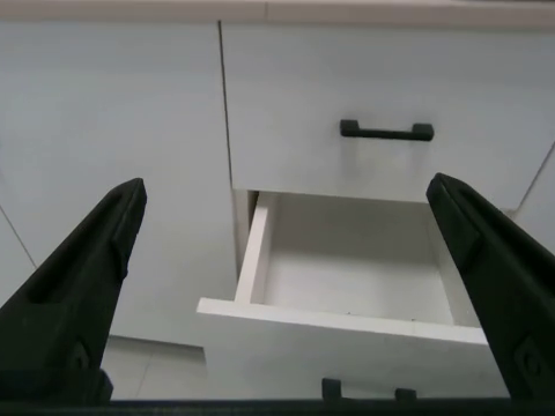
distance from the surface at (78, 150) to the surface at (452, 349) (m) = 0.488
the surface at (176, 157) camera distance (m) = 0.475
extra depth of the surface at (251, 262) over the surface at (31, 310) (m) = 0.379
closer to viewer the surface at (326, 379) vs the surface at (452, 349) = surface at (452, 349)
